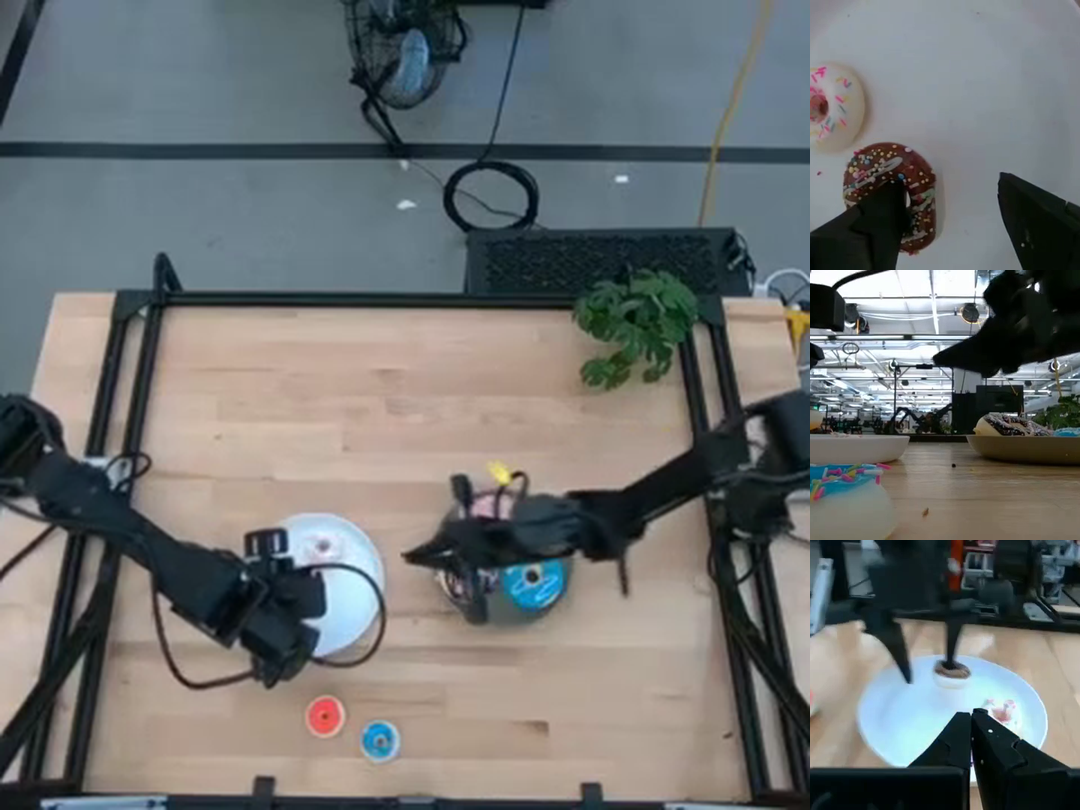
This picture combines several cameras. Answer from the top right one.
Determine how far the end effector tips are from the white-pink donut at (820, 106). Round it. 4 in
